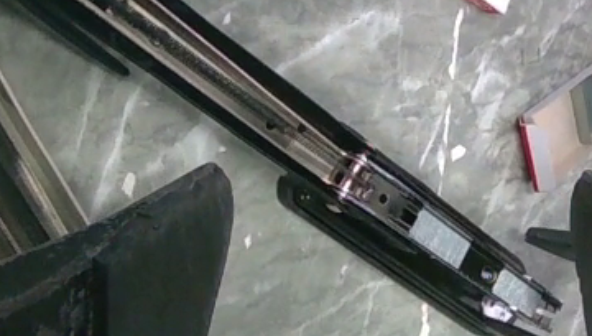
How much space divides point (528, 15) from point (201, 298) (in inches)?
9.45

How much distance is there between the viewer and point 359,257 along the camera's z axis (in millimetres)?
292

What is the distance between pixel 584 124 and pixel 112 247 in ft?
0.99

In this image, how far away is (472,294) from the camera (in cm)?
30.4

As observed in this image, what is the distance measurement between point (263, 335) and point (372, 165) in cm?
7.6

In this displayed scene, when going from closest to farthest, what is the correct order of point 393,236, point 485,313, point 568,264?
point 393,236
point 485,313
point 568,264

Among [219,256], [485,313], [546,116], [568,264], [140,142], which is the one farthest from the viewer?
[568,264]

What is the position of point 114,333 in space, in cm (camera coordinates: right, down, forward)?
(-2.3, 2.2, 10.3)

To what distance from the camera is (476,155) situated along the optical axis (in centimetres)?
31.8

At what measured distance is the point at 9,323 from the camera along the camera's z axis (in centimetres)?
7.9

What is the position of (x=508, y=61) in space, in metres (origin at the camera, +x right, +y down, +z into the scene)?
(0.099, -0.049, 0.318)

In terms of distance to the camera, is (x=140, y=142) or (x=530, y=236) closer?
(x=140, y=142)

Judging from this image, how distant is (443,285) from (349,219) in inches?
2.45

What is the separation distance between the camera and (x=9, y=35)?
0.21m

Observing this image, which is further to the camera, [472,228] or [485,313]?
[485,313]

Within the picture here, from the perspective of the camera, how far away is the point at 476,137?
0.32 metres

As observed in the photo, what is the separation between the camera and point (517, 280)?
12.01 inches

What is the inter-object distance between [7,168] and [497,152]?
0.21m

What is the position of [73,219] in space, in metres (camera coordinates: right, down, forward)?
(-0.061, 0.014, 0.216)

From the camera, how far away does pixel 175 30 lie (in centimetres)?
21.4

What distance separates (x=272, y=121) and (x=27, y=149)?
0.07 m

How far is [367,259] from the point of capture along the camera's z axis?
0.951ft

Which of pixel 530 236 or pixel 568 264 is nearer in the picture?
pixel 530 236
